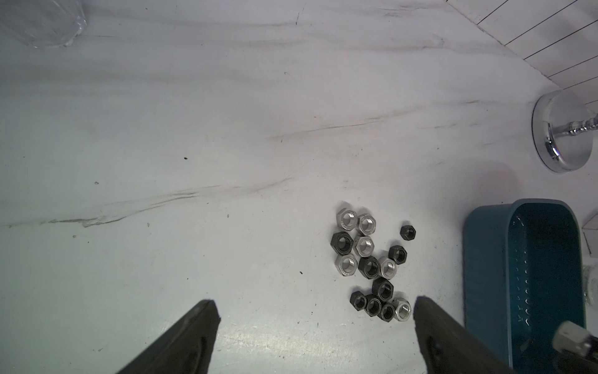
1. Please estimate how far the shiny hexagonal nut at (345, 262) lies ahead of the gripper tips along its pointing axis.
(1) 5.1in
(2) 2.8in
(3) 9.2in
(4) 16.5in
1
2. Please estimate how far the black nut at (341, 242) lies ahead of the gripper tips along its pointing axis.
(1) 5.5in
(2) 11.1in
1
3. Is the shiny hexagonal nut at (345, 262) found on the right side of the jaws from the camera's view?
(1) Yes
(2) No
1
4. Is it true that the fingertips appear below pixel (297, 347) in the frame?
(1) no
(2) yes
1
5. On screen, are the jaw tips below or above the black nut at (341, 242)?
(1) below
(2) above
1
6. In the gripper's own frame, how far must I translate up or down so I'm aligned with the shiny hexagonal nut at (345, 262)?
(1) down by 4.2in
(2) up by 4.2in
1
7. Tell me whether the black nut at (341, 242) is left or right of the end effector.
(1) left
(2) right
2
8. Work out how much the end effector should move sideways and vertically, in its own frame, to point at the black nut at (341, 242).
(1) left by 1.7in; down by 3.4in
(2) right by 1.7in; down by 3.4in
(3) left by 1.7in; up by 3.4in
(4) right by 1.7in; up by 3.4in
2
